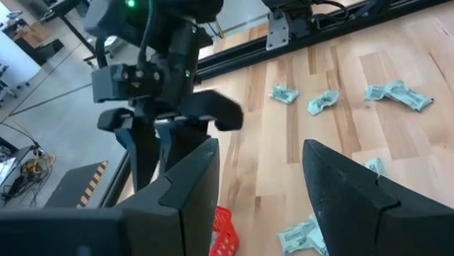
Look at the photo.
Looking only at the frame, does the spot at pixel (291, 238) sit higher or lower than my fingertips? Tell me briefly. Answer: The spot at pixel (291, 238) is lower in the frame.
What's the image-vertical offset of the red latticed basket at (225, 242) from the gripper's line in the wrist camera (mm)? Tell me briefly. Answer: A correction of 193 mm down.
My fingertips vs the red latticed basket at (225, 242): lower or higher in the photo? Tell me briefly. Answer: In the photo, the fingertips appear higher than the red latticed basket at (225, 242).
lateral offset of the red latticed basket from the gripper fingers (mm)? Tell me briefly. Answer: Just about 22 mm left.
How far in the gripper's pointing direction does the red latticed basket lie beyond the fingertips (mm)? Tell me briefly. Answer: Approx. 139 mm.
